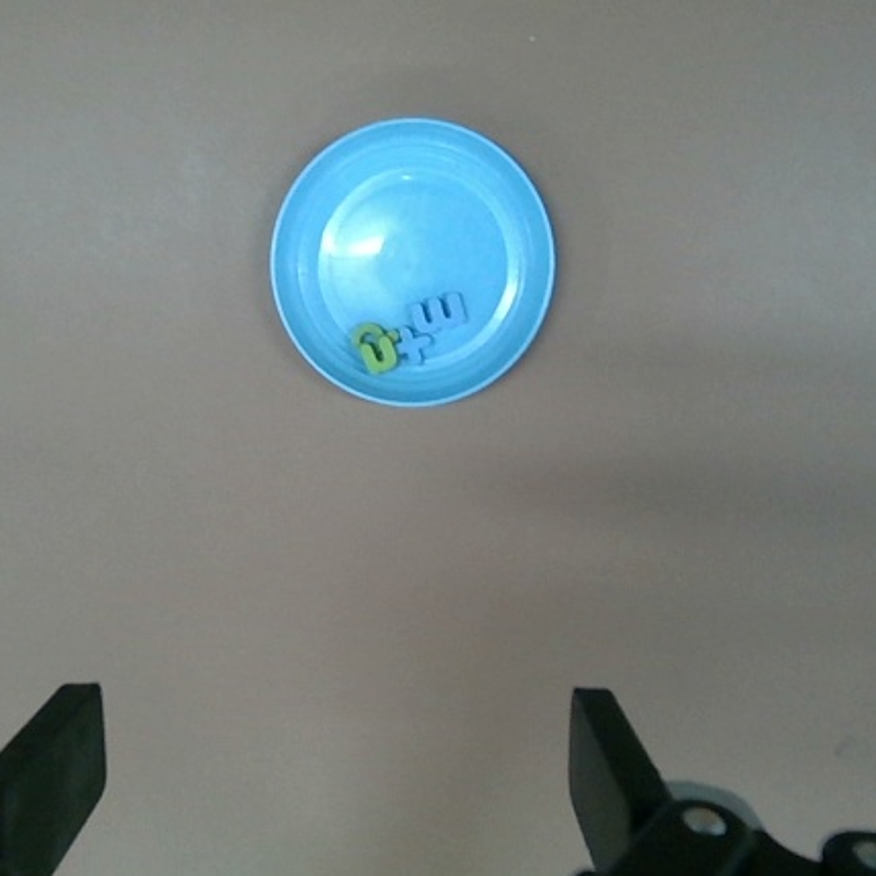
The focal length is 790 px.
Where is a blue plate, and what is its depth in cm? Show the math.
Pixel: (411, 211)
Opposite edges: (412, 119), (412, 407)
Size in the image = 407 - 119 = 288 px
True size ≈ 20.0 cm
Distance = focal length * true size / size in the image = 790 * 20.0 / 288 = 54.9 cm
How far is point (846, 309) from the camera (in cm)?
57.0
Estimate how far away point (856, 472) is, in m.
0.593
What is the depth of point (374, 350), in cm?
58.1
